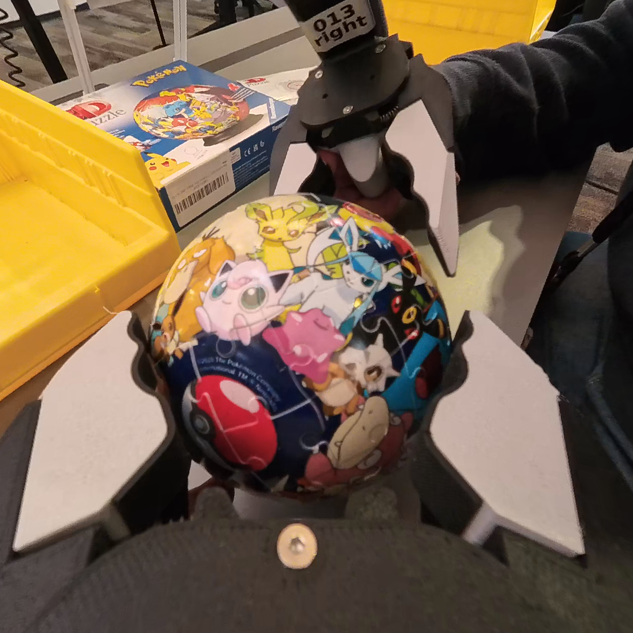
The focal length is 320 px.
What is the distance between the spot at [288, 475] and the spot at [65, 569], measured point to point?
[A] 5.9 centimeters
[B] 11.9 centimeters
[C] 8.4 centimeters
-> A
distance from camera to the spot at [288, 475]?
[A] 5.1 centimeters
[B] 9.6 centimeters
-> B
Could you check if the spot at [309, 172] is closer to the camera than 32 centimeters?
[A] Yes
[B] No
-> A
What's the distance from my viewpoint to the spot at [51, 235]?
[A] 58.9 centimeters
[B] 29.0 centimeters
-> B
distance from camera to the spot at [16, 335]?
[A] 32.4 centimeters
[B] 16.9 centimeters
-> B
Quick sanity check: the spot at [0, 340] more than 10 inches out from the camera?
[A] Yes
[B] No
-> B
